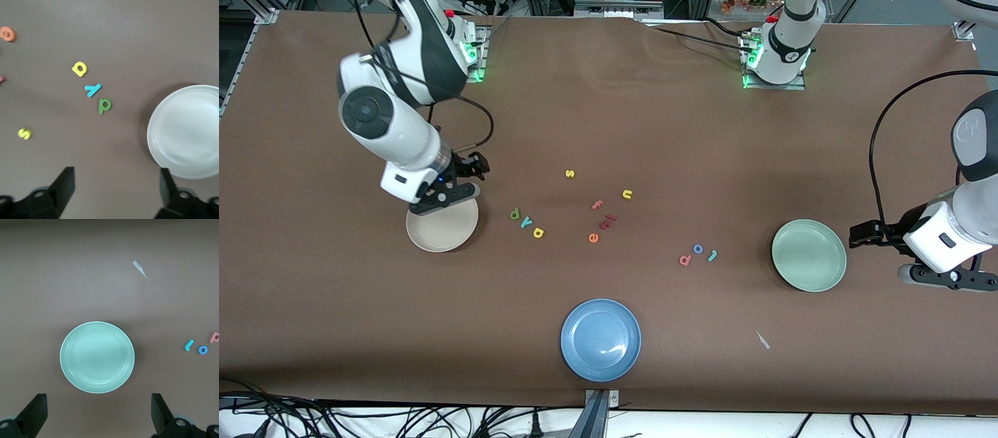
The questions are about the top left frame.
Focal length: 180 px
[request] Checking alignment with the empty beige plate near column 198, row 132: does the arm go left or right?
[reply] right
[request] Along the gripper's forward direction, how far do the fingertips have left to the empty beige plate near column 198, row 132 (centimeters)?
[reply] 20.5 cm
